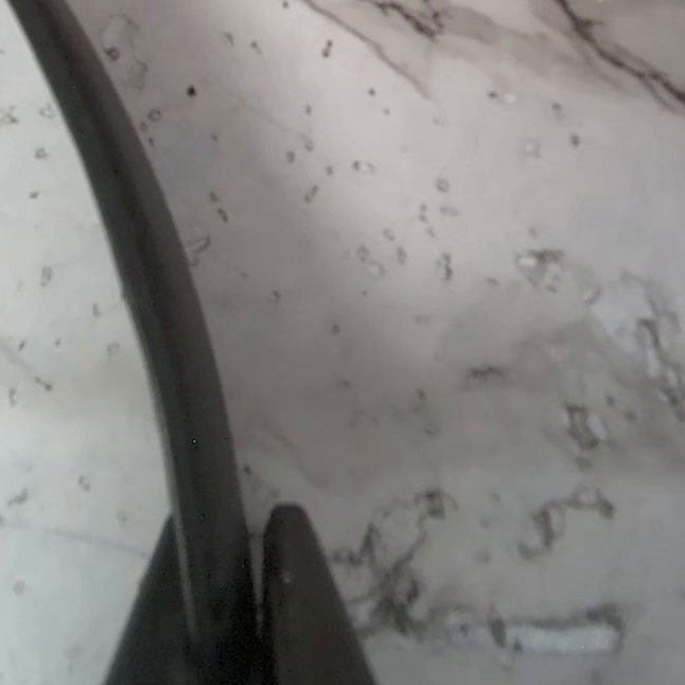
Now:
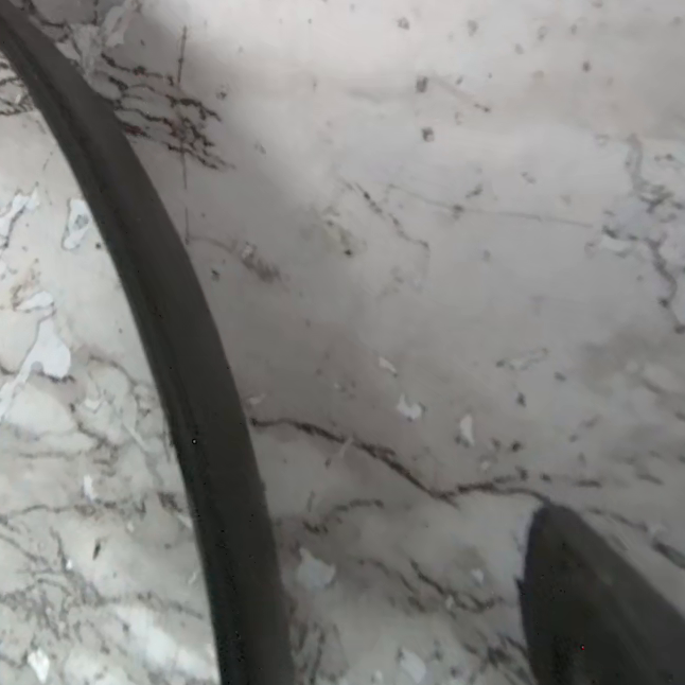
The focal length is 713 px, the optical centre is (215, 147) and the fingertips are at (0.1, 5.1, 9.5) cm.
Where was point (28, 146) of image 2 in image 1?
out of view
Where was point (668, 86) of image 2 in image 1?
[256, 378]
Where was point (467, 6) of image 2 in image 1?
[44, 247]
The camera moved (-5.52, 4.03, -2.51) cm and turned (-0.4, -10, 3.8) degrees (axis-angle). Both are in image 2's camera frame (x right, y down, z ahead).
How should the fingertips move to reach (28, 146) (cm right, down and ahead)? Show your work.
In image 1: out of view, so can't triangulate
Estimated depth ~ 15.5 cm
Right of the camera = (x - centre x) * depth / focal length = (28 - 215) * 15.5 / 713 = -4.1 cm
Down from the camera = (y - centre y) * depth / focal length = (146 - 147) * 15.5 / 713 = 0.0 cm
From the fingertips = (right, down, depth) - fingertips = (-4.1, 0.0, 15.5) - (0.1, 5.1, 9.5) = (-4.2, -5.1, 6.0) cm
Would the fingertips close on that exact spot? no
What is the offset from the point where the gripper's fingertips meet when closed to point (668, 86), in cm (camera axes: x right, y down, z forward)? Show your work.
In image 1: (256, 378)
Lens distortion: small
With the camera's turn undone = (256, 378) rotated by (0.4, 10, -3.8) degrees = (399, 371)
Shift in y = 371 - 86 = 285 px
Pixels from centre = 371 - 147 = 224 px
Depth = (focal length * move down - pixels from centre * move ahead) / shift = (713 * 4.03 - 224 * (-2.51)) / 285 = (2873.39 - (-562.24)) / 285 = 3435.63 / 285 = 12.1 cm
Right of the camera = (x - centre x) * depth / focal length = (668 - 215) * 12.1 / 713 = 7.7 cm
Down from the camera = (y - centre y) * depth / focal length = (86 - 147) * 12.1 / 713 = -1.0 cm
From the fingertips = (right, down, depth) - fingertips = (7.7, -1.0, 12.1) - (0.1, 5.1, 9.5) = (7.6, -6.1, 2.6) cm
Would the fingertips close on that exact spot? no
